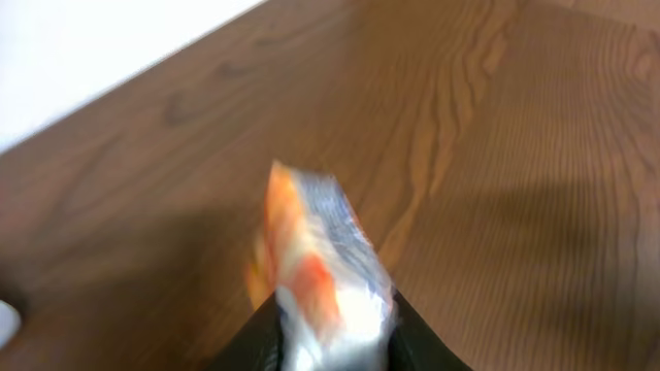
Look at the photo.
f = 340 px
Operator: Say which is nearer to the lens: point <388, 336> or point <47, 123>.
Robot: point <388, 336>
Operator: Point <276, 68> is how far from point <47, 123>? A rough figure will do.
Robot: 23 centimeters
Operator: Can you tell me whether point <124, 318> or point <422, 123> is closer to the camera?
Robot: point <124, 318>
